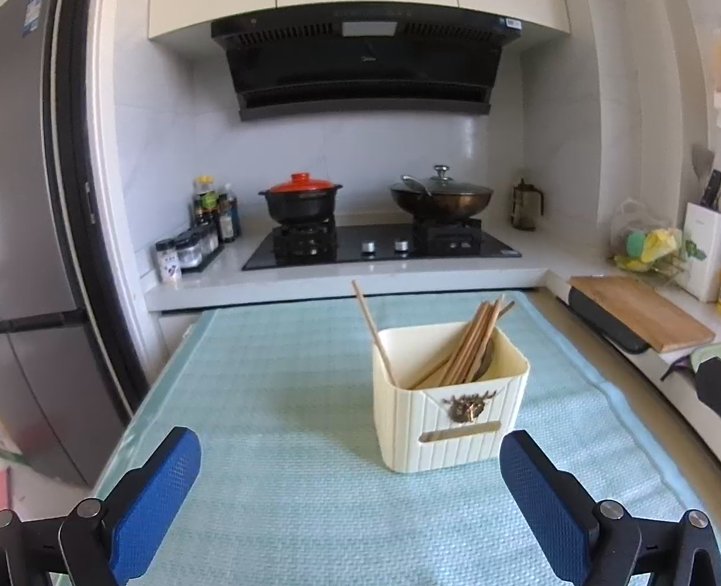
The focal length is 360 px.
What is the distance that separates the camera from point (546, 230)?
1.191 metres

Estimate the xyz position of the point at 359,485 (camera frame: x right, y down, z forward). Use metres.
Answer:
(0.001, 0.217, 0.367)

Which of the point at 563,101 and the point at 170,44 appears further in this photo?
the point at 563,101

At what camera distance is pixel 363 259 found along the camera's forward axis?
0.918 m

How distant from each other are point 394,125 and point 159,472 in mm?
1351

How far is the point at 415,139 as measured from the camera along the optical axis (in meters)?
1.256

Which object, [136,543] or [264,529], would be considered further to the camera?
[264,529]

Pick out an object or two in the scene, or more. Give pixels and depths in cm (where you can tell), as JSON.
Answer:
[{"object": "fridge", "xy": [1, 234]}, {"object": "red-lidded pot", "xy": [299, 201], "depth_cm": 98.5}, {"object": "wok", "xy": [440, 198], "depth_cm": 94.6}, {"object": "light green mat", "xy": [292, 525], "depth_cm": 31.5}, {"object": "cream ribbed utensil box", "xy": [448, 416], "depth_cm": 34.6}, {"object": "stove", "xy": [380, 245], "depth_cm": 103.9}]

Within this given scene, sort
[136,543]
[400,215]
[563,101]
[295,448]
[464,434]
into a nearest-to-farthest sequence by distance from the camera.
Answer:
[136,543] < [464,434] < [295,448] < [563,101] < [400,215]

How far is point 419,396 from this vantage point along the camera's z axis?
331mm

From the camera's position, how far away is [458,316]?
737mm

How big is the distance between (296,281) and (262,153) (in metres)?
0.684

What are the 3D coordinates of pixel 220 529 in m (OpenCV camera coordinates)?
(-0.150, 0.249, 0.301)

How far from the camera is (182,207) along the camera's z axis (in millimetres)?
1062

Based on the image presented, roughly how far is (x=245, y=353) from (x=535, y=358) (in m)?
0.532

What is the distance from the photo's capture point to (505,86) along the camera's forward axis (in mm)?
1181

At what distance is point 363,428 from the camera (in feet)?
1.488

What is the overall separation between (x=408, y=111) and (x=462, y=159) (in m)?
0.278
